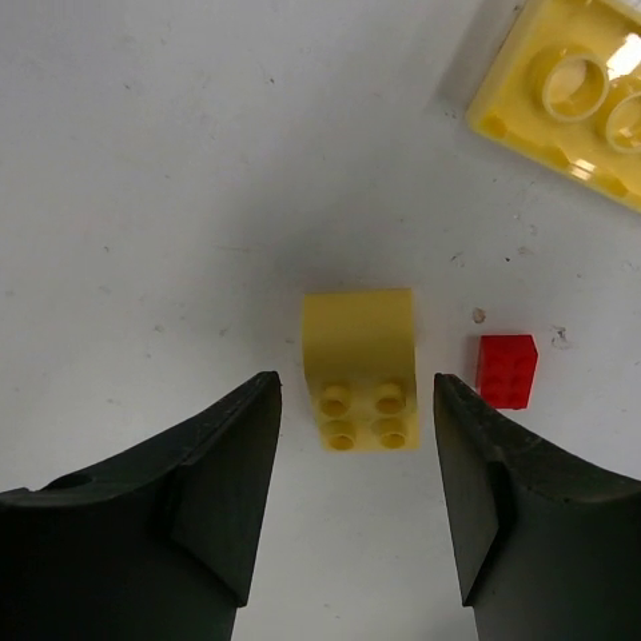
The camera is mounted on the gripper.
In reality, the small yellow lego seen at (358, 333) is 30mm wide.
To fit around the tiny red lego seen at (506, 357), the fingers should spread 17mm.
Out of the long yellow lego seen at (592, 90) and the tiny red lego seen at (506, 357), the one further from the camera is the tiny red lego.
